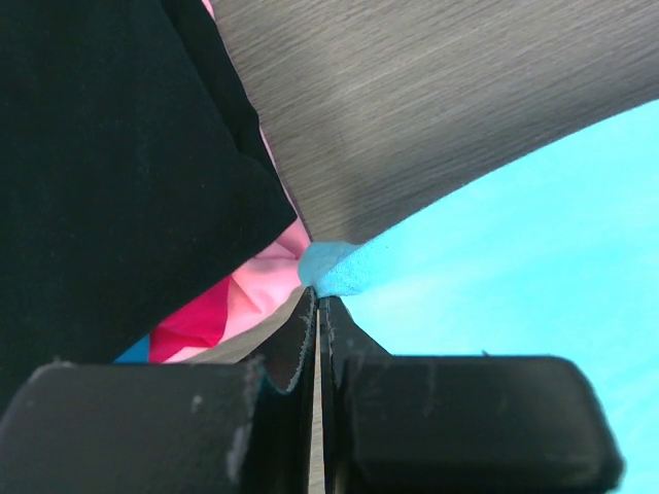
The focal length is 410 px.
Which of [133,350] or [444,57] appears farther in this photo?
[444,57]

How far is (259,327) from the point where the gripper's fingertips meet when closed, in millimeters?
134

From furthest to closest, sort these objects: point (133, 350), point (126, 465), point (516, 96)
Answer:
point (516, 96), point (133, 350), point (126, 465)

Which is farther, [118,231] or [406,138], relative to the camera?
[406,138]

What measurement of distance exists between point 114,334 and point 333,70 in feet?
0.620

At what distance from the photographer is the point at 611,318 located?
0.232 metres

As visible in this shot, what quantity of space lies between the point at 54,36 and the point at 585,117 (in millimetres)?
272

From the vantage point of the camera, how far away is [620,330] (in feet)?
0.772

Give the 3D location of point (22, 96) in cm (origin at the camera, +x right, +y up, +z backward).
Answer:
(-13.7, 6.8, -17.7)

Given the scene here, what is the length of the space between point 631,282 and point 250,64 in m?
0.259

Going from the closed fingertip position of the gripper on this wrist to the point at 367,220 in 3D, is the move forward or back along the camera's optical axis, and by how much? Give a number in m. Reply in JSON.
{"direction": "forward", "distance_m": 0.104}

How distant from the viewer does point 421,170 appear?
0.245 metres

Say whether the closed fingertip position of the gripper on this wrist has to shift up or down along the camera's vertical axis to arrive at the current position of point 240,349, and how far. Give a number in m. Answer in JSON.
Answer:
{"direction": "down", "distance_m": 0.050}

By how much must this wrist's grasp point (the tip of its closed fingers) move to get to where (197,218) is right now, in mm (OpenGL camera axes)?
(-49, 30, -8)

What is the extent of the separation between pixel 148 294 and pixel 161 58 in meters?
0.100

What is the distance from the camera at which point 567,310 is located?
23.1 cm

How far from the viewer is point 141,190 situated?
0.523ft

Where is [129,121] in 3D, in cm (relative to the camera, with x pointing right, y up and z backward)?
(-8.4, 5.3, -16.6)

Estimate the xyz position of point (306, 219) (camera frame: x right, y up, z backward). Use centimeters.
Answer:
(-1.5, 1.9, -25.9)

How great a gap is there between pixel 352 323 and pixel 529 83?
7.86 inches

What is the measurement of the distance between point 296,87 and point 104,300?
16.5 centimetres

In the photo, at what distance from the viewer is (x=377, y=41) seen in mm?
241

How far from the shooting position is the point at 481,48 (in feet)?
0.763

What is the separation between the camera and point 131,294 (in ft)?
0.542

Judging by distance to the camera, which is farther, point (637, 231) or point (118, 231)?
point (637, 231)

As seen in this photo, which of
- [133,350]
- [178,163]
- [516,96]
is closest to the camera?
[178,163]

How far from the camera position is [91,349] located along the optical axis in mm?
170
